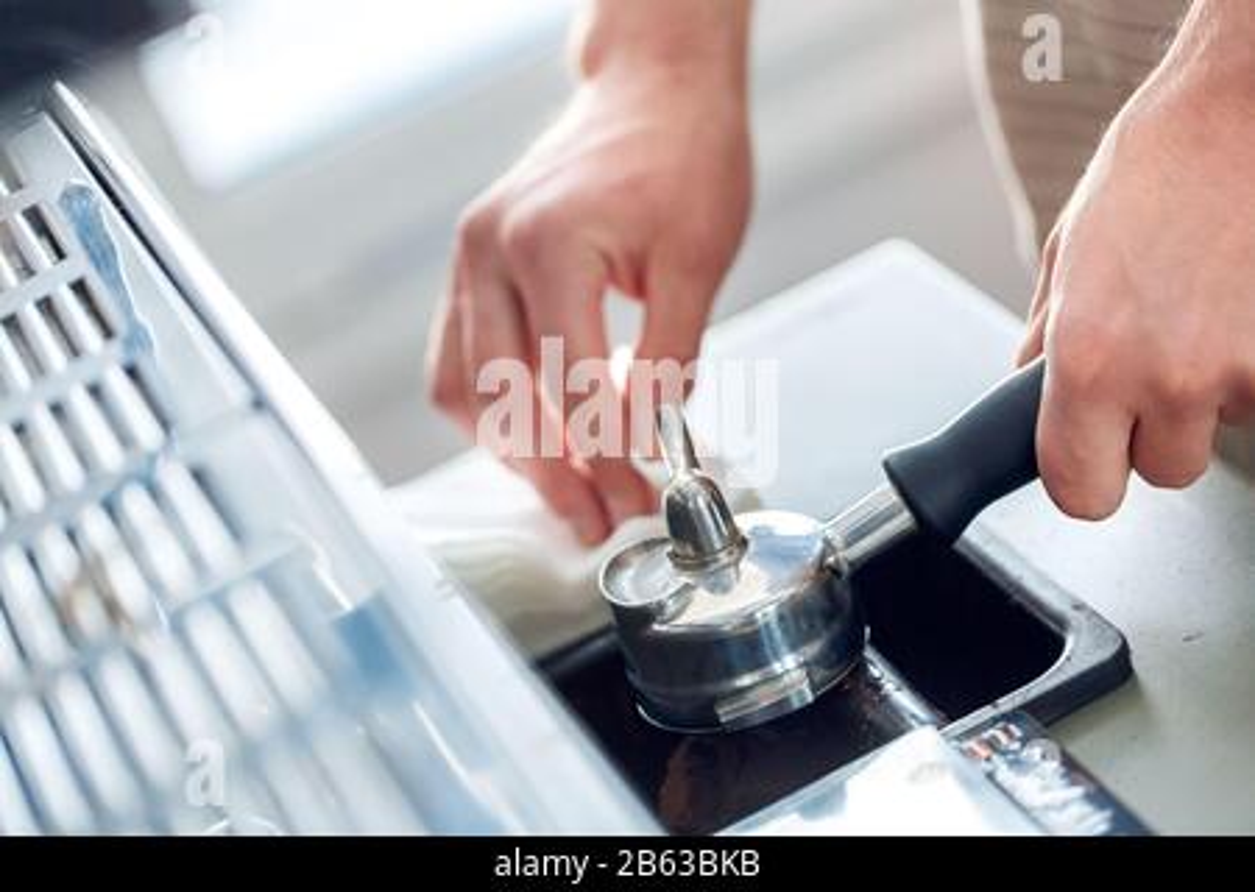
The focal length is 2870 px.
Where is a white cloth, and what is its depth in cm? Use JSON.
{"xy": [522, 547], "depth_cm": 82.7}
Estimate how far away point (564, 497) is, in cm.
87.6
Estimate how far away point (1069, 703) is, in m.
0.717
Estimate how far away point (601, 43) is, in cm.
100.8
